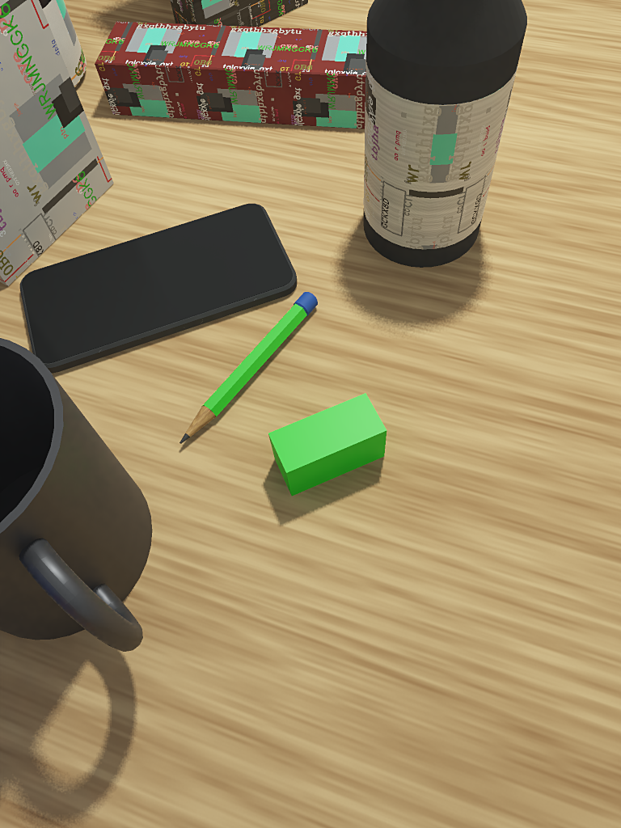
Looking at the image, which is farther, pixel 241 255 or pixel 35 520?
pixel 241 255

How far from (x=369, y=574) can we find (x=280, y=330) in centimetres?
13.6

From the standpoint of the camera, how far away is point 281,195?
1.336ft

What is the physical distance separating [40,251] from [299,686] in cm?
29.2

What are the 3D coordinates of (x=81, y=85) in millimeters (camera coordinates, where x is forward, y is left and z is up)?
(473, 167, 240)

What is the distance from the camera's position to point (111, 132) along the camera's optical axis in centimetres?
44.6

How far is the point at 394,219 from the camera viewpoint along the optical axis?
1.141ft

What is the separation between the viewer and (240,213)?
391 mm

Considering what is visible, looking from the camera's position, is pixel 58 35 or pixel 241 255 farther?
pixel 58 35

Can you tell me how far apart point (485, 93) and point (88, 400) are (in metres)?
0.24

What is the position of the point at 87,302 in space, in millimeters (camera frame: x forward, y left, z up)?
(364, 125, 63)

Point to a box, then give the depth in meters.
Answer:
(236, 73), 0.411 meters

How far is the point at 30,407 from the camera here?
275 mm

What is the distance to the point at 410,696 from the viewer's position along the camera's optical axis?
26.5 cm

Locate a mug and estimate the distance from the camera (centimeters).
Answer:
[63,515], 21.9 centimeters

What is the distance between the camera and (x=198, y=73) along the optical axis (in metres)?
0.41

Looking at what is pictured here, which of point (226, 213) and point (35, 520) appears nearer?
point (35, 520)

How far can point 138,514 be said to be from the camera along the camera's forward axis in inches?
11.28

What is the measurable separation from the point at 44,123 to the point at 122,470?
208mm
